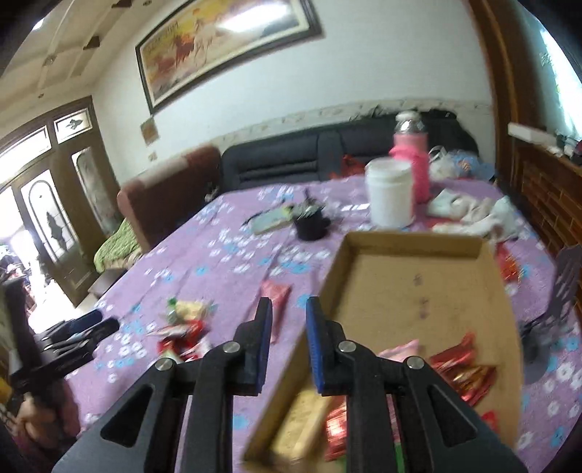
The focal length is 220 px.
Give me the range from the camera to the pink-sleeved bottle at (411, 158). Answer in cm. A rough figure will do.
35 cm
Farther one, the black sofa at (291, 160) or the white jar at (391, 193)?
The black sofa
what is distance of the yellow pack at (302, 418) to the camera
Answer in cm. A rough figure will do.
15 cm
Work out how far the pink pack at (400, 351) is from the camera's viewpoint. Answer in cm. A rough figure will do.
17 cm
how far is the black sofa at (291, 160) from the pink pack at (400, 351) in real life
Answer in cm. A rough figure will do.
144 cm
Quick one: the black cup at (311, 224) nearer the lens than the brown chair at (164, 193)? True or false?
True
